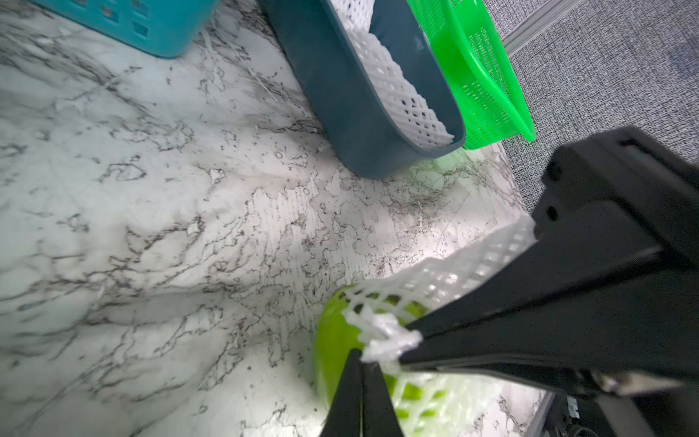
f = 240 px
Query: how far to strafe and how far to raise or lower to aim at the turquoise basket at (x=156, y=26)
I need it in cm.
Result: left by 9.7 cm / up by 11.4 cm
Query: What's the distance between the gripper's fingertips and the dark blue bin at (x=372, y=148) (cm)?
Result: about 13.4 cm
Query: Where along the depth axis is the turquoise basket, counting from the camera (cm)?
Result: about 11.8 cm
